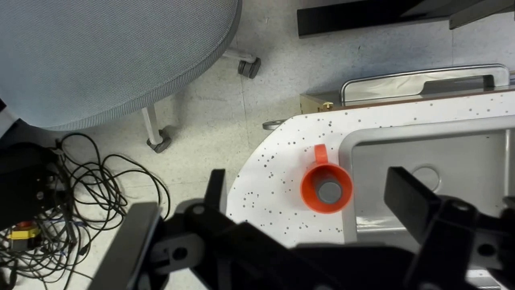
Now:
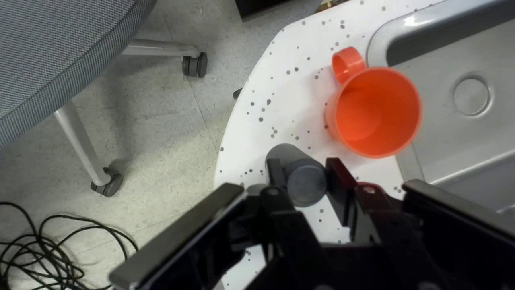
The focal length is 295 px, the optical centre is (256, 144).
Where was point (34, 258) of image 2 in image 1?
[95, 181]
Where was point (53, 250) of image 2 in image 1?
[109, 179]
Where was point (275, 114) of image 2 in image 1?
[274, 165]
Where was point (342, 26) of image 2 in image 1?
[329, 125]
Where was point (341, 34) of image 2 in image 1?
[328, 129]
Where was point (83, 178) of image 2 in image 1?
[142, 133]
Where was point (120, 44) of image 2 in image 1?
[195, 75]
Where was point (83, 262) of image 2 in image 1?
[127, 194]
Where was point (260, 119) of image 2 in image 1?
[265, 165]
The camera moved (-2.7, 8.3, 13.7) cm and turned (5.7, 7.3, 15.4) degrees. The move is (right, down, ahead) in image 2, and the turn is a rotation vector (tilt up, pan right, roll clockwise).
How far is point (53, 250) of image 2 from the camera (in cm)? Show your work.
In image 1: (109, 179)
Lens distortion: small
Without the rotation = (109, 179) rotated by (-5.7, -7.3, -15.4) degrees = (75, 260)
Disparity in x = 75 - 53 = 22 px
Pixels from centre = 75 - 256 = -181 px
Depth = (focal length * move right - pixels from centre * move ahead) / disparity = (295 * (-2.7) - (-181) * 13.7) / 22 = (-796.5 - (-2479.7)) / 22 = 1683.2 / 22 = 76.5 cm
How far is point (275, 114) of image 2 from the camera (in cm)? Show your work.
In image 1: (274, 165)
Lens distortion: small
Without the rotation = (274, 165) rotated by (-5.7, -7.3, -15.4) degrees = (246, 194)
Disparity in y = 194 - 114 = 80 px
Pixels from centre = 194 - 144 = 50 px
Depth = (focal length * move down - pixels from centre * move ahead) / disparity = (295 * 8.3 - 50 * 13.7) / 80 = (2448.5 - 685) / 80 = 1763.5 / 80 = 22.0 cm
